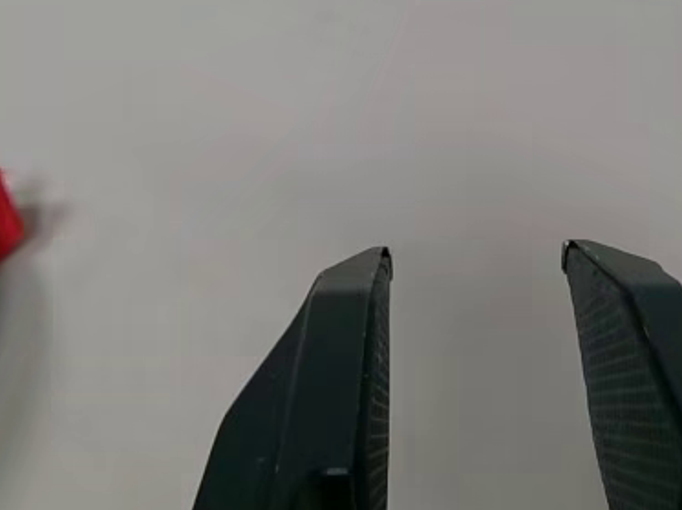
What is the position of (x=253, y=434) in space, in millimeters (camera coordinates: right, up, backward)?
(-8, -16, -66)

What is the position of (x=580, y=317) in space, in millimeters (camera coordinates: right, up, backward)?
(31, -8, -92)

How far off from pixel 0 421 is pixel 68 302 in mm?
30

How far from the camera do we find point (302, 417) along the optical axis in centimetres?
6.6

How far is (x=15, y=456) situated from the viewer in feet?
0.520

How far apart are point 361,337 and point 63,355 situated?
4.71 inches

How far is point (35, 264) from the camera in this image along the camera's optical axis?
18.6 centimetres

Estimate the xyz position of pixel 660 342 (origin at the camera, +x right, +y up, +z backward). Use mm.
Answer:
(31, -9, -68)

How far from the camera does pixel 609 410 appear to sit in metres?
0.079

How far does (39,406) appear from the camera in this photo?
6.48 inches

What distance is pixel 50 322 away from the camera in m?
0.178

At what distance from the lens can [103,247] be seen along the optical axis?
0.616 feet

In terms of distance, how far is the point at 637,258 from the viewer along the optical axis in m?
0.086

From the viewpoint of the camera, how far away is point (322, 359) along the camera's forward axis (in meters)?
0.071
